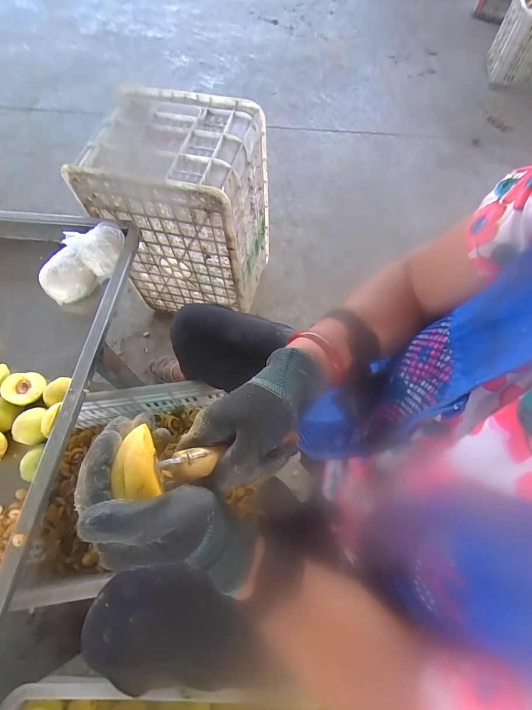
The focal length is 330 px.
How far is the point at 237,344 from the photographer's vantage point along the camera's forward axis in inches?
19.74

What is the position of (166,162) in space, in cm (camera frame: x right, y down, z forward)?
(-21.0, -40.5, 68.6)

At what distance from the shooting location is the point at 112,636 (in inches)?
12.48

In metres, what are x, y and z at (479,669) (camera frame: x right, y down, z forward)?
(0.119, 0.176, 0.183)

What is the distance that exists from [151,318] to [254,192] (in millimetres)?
553

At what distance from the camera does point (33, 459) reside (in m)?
0.48

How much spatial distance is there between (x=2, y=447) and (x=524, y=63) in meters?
2.82

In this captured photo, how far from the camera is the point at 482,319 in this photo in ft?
0.77

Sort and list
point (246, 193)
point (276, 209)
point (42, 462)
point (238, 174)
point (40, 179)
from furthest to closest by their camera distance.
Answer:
point (40, 179)
point (276, 209)
point (246, 193)
point (238, 174)
point (42, 462)

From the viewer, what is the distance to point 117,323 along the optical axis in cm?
109.2

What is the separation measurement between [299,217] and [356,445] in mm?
1277

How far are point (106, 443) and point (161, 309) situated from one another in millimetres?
919

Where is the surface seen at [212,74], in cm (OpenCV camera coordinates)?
(-29.9, -156.7, 182.3)

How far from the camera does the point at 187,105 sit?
72.6 centimetres

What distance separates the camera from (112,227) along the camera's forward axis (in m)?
0.62

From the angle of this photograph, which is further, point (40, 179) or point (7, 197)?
point (40, 179)

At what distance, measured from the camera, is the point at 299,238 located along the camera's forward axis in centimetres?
138.1

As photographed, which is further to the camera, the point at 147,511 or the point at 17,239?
the point at 17,239

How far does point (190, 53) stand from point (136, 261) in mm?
1781

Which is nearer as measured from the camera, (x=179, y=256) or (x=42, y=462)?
(x=42, y=462)

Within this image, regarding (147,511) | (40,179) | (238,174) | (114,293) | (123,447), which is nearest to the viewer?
(147,511)

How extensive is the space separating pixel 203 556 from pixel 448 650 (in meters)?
0.17

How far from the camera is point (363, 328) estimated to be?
34.1 cm
